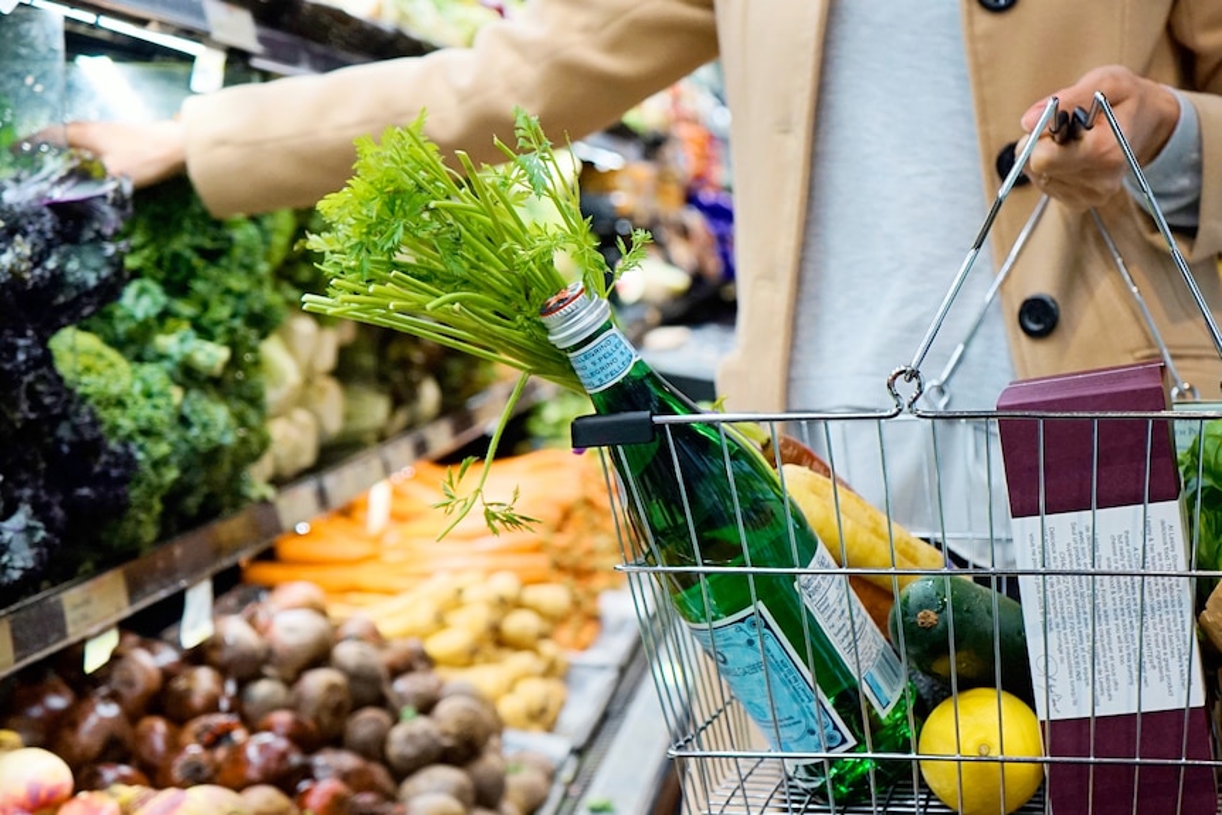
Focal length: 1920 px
Compute the norm of the vector from the green glass bottle at (749,607) to the banana at (858,529). (Unit: cm) ~9.5 cm
Depth reading at the carrot top greens in cm? 91.9 cm.
Give me the width of the green glass bottle, please. (Unit: cm) That'd be about 7.8 cm.
Give your best guess for how wide the zucchini is. (Unit: cm) roughly 5.3 cm
I'm about to grab the banana at (858,529). How wide is it in cm? My estimate is 3.6 cm.
In the real world, how long is the green glass bottle in cm? That's around 30.0 cm.
How far into the scene is the zucchini, counting from the camera in cm? About 97.6 cm from the camera.
